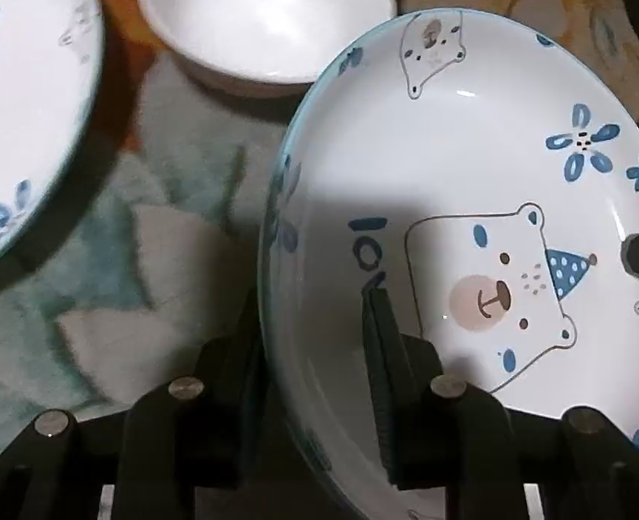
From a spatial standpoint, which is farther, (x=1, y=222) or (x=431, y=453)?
(x=1, y=222)

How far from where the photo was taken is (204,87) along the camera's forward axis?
0.646ft

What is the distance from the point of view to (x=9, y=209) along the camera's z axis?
0.497 feet

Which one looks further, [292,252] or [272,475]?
[272,475]

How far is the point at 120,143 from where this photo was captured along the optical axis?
7.12 inches

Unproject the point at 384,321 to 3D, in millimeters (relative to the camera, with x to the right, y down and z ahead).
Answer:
(15, 14, 105)

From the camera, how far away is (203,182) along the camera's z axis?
0.189 meters

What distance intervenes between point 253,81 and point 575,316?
15.5 centimetres

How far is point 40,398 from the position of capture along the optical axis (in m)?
0.152

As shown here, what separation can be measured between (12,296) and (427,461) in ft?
0.547

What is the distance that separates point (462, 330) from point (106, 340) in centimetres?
13.3

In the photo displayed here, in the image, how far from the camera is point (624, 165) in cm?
16.1

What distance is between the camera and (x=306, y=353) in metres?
0.120

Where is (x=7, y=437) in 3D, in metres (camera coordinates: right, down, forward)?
(-0.126, 0.079, 0.144)

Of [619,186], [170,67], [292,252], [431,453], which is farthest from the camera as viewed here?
[170,67]

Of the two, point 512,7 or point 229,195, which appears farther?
point 512,7

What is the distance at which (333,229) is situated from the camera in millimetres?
132

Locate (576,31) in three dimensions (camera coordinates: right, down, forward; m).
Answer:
(0.216, -0.181, 0.298)

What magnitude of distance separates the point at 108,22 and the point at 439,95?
16.6 cm

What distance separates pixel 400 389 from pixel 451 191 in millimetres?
90

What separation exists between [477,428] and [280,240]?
0.208 ft

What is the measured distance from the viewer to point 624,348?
157mm

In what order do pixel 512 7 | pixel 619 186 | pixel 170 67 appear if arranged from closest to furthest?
pixel 619 186, pixel 170 67, pixel 512 7
